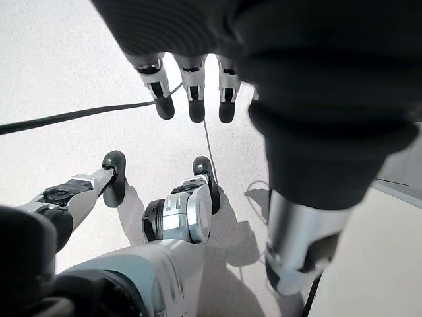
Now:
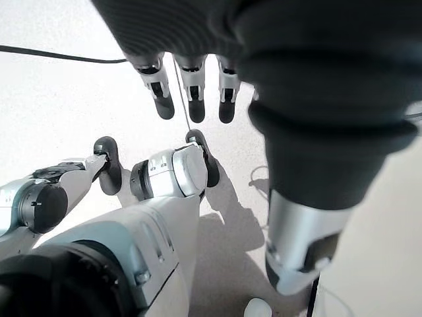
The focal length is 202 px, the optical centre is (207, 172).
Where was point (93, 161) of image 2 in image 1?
[101, 177]
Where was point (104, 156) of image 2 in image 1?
[112, 170]
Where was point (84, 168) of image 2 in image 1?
[91, 188]
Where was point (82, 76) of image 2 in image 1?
[103, 91]
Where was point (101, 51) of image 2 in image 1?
[125, 70]
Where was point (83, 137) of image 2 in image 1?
[95, 147]
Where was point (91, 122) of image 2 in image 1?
[104, 134]
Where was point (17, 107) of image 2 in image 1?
[36, 109]
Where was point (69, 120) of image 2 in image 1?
[84, 129]
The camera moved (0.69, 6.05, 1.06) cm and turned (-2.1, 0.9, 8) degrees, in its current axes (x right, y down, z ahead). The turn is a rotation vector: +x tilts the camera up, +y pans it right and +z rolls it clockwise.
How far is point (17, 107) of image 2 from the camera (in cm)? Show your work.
Match in image 1: (36, 109)
Lens distortion: too large to triangulate
Depth ~ 70.9 cm
